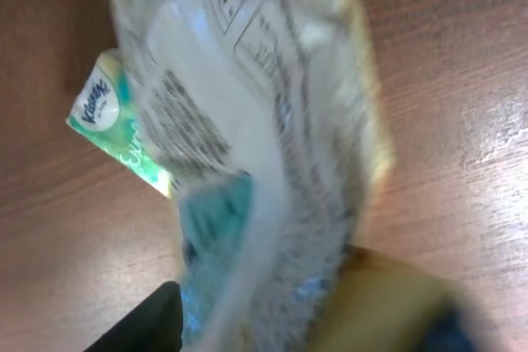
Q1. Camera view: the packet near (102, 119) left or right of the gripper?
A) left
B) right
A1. A) left

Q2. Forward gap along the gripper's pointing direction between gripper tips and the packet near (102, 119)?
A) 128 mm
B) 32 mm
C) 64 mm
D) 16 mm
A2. A) 128 mm

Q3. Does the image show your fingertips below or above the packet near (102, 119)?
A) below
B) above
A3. A) below

